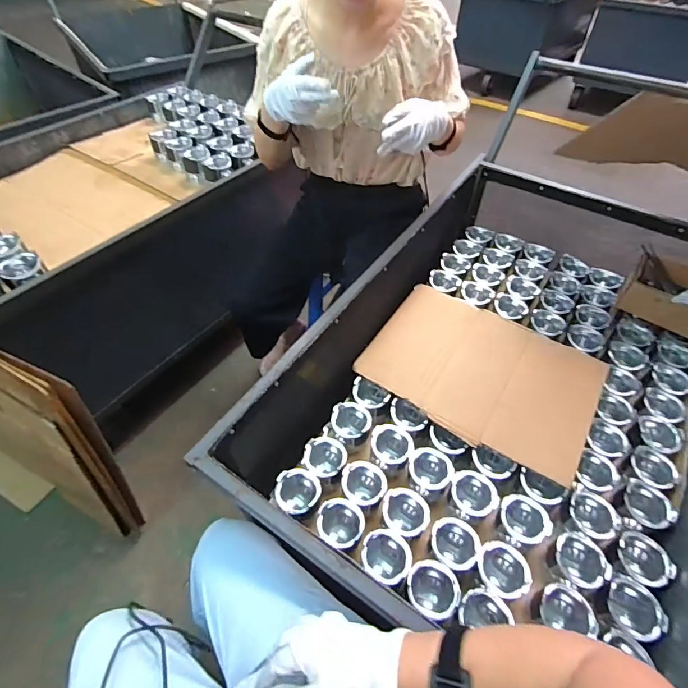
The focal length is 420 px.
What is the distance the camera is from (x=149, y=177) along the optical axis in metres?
1.313

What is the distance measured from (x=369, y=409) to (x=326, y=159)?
62.0 centimetres

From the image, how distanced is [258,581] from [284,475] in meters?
0.214

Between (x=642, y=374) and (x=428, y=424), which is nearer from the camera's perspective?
(x=428, y=424)

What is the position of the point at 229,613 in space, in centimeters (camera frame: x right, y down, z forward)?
(-16.5, 38.7, 62.4)

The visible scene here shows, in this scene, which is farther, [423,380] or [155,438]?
[155,438]

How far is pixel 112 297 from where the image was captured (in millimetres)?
1106

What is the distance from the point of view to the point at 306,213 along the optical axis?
3.929 feet

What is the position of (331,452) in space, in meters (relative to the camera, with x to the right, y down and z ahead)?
(-0.025, 0.225, 0.882)

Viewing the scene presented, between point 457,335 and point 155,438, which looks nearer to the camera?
point 457,335

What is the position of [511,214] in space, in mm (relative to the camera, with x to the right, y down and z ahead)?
(770, -596, 1865)

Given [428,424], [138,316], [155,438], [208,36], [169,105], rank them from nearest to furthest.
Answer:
[428,424] < [138,316] < [155,438] < [169,105] < [208,36]

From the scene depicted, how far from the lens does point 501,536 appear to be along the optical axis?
2.656 feet

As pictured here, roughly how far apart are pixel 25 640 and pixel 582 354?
5.038ft

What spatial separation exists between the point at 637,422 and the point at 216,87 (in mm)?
2263

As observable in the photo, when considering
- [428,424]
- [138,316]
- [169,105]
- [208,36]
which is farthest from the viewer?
[208,36]

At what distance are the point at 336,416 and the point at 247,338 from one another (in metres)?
0.534

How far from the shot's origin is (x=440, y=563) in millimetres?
735

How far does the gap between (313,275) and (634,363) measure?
908 mm

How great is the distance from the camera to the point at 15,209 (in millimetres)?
1112

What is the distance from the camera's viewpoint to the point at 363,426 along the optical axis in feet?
3.022

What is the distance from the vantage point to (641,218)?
1.113 m

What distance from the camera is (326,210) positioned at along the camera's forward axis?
1140mm
